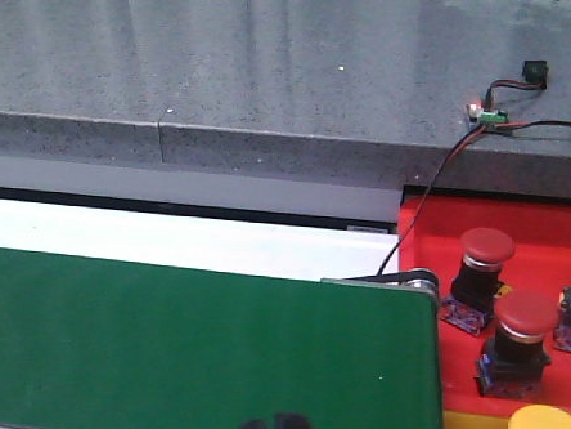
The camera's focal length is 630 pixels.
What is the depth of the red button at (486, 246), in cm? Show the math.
Real size ≈ 3.4 cm
Opposite edges: (463, 246), (513, 246)
Size in pixels = 513 - 463 = 50 px
Depth = focal length × real size / size in pixels = 630 × 3.4 / 50 = 42.8 cm
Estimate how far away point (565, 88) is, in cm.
62.3
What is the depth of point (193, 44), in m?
0.706
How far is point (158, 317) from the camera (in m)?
0.397
